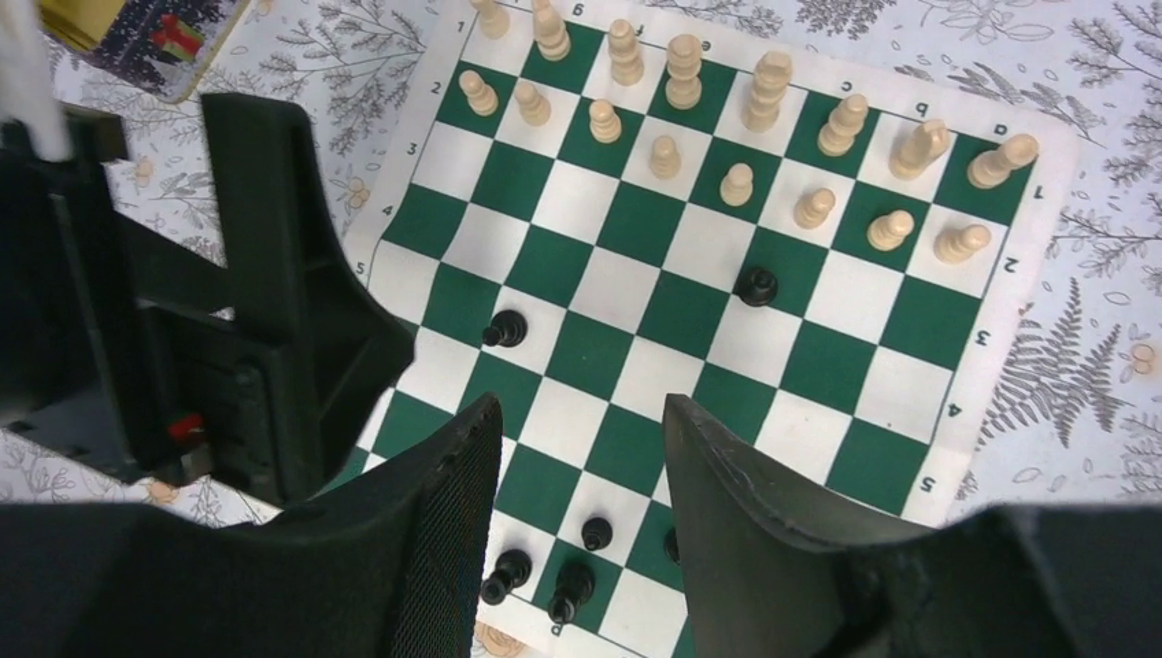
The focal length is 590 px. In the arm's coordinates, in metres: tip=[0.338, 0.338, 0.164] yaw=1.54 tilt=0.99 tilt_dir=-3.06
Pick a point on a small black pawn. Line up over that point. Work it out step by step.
Small black pawn: pixel (506, 329)
Going straight down, the gripper lands at: (637, 404)
Gap right in the image ≈ -0.065 m
Gap up in the image ≈ 0.038 m
Image right, in the arm's axes = (cos(yaw), sin(yaw)) = (cos(1.54), sin(1.54)) = (0.031, 1.000)
Image up, in the arm's axes = (-sin(yaw), cos(yaw)) = (-1.000, 0.031)
Move = gap right · image right + gap up · image up = -0.065 · (0.031, 1.000) + 0.038 · (-1.000, 0.031) = (-0.040, -0.064) m
New position = tip + move = (0.338, 0.338) + (-0.040, -0.064) = (0.298, 0.274) m
Distance to move = √((-0.040)² + (-0.064)²) = 0.075 m
Lined up before the move (within 0.02 m)? 0.075 ≥ 0.02, so no
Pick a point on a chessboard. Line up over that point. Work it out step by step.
Chessboard: pixel (526, 220)
Going straight down, the gripper lands at: (637, 404)
Gap right in the image ≈ -0.058 m
Gap up in the image ≈ 0.098 m
Image right, in the arm's axes = (cos(yaw), sin(yaw)) = (cos(1.54), sin(1.54)) = (0.031, 1.000)
Image up, in the arm's axes = (-sin(yaw), cos(yaw)) = (-1.000, 0.031)
Move = gap right · image right + gap up · image up = -0.058 · (0.031, 1.000) + 0.098 · (-1.000, 0.031) = (-0.100, -0.055) m
New position = tip + move = (0.338, 0.338) + (-0.100, -0.055) = (0.238, 0.283) m
Distance to move = √((-0.100)² + (-0.055)²) = 0.114 m
Lined up before the move (within 0.02 m)? 0.114 ≥ 0.02, so no
